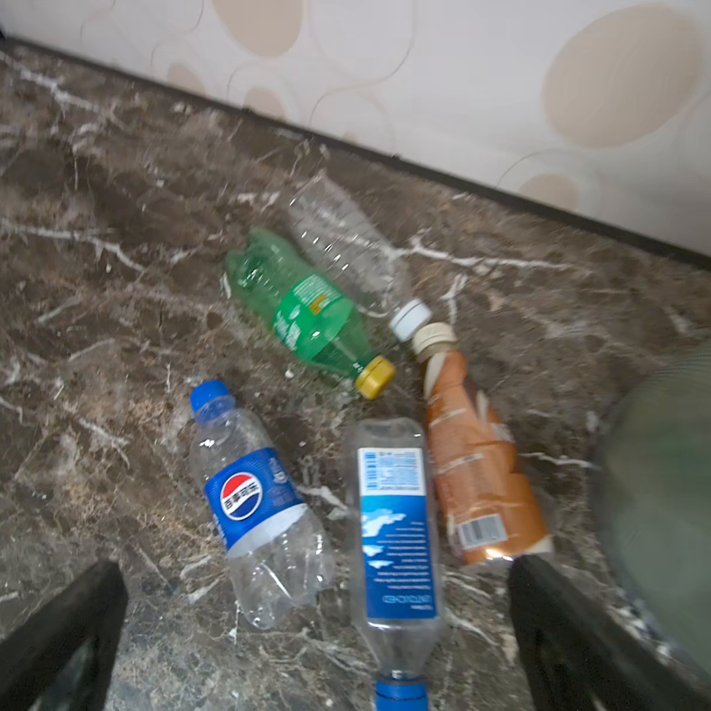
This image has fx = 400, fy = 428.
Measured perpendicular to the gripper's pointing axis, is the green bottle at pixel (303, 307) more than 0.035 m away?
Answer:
Nope
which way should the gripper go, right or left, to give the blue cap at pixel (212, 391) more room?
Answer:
right
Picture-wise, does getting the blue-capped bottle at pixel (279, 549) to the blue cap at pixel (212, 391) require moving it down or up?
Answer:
up
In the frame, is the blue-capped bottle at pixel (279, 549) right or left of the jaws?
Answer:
left
